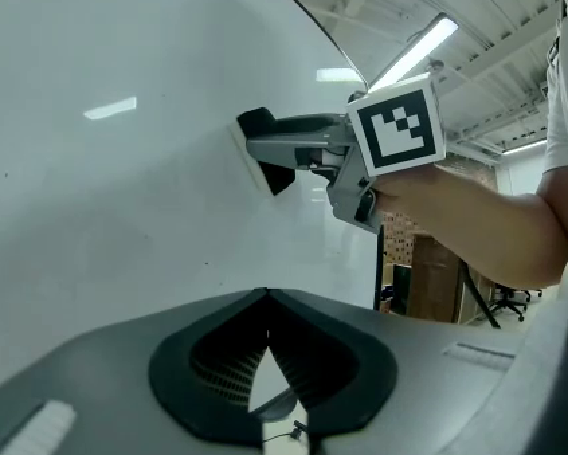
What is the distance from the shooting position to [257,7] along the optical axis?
254mm

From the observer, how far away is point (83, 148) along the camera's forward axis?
0.12 metres

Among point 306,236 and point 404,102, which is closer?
point 404,102

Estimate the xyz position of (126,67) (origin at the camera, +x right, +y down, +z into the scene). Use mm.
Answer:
(-163, -161, 134)

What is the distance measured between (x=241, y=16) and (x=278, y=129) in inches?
9.59

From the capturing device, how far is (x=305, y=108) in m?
0.37

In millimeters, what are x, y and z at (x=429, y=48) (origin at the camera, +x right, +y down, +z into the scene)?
(1196, -1341, 1044)

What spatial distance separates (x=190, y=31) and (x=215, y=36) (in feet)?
0.14

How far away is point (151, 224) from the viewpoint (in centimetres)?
17.6

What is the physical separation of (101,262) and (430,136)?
296 millimetres

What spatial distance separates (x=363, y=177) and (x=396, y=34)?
2123 mm

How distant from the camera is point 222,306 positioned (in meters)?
0.09

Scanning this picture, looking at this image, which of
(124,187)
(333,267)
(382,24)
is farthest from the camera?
(382,24)

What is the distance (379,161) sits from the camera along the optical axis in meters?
0.15

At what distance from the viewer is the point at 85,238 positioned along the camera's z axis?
0.13 m

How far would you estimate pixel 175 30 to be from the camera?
0.16 m

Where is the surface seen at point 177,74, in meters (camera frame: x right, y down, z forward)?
(-0.124, -0.177, 0.176)

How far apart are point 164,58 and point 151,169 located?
0.14m

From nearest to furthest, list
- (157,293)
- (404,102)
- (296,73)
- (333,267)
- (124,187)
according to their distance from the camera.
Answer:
(404,102) → (124,187) → (157,293) → (296,73) → (333,267)

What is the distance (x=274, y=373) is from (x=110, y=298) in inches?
10.97

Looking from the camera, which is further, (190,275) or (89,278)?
(190,275)

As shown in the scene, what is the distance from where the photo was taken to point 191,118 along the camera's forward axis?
0.20m

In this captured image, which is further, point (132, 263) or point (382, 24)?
point (382, 24)
